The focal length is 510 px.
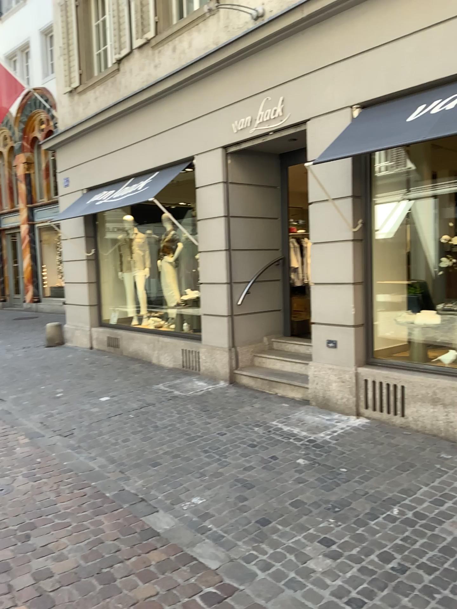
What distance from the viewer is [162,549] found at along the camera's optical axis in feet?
9.20

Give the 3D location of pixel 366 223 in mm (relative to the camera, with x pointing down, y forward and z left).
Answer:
(-751, 4836, -1302)

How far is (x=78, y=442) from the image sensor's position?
14.7 ft

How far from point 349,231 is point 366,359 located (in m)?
1.23

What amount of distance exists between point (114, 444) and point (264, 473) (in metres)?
1.42

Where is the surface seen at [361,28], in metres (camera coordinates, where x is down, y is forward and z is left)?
(-2.43, 4.52, -1.17)

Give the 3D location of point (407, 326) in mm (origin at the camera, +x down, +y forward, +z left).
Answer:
(217, 4770, -1663)

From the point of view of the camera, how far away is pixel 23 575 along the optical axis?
8.40ft

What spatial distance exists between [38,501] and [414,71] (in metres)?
4.30

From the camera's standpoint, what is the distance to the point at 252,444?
4.27m

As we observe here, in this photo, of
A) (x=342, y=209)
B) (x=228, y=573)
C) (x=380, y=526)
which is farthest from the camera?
(x=342, y=209)

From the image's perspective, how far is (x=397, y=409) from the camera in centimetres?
454

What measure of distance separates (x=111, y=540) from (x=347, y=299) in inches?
117

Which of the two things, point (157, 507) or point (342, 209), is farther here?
point (342, 209)

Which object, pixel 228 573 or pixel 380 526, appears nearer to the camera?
pixel 228 573

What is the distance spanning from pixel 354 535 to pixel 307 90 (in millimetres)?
3876

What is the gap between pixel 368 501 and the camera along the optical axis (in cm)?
323

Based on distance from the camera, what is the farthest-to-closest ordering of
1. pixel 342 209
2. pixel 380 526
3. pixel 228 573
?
pixel 342 209 > pixel 380 526 > pixel 228 573

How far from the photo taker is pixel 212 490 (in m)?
3.52

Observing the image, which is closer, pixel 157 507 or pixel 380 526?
pixel 380 526

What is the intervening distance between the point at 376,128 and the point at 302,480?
2825mm

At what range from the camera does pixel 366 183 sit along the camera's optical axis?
4.82 meters

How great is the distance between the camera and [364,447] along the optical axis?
4090 mm
